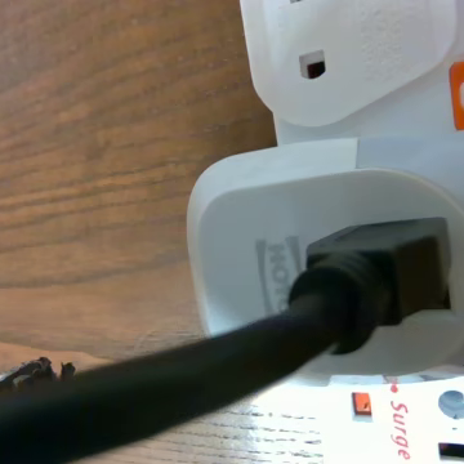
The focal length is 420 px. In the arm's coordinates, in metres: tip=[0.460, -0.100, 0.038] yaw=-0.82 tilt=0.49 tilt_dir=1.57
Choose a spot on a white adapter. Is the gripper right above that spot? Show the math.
White adapter: at (279, 195)
Going straight down, the gripper lands at: (309, 317)
Gap right in the image: about 0.009 m (as if seen from straight overhead; perspective puts the point's pixel left of the landing spot)
Gap up in the image: about 0.042 m
Image right, in the arm's axes = (cos(yaw), sin(yaw)) = (cos(-0.82), sin(-0.82)) = (0.682, -0.731)
Image up, in the arm's axes = (-sin(yaw), cos(yaw)) = (0.731, 0.682)
Move = gap right * image right + gap up * image up = 0.009 * (0.682, -0.731) + 0.042 * (0.731, 0.682) = (0.037, 0.022) m
Goal = tip + move = (0.460, -0.100) + (0.037, 0.022) = (0.497, -0.078) m
Distance to move = sqrt(0.037^2 + 0.022^2) = 0.043 m
Lined up (within 0.02 m)? 0.043 >= 0.02, so no
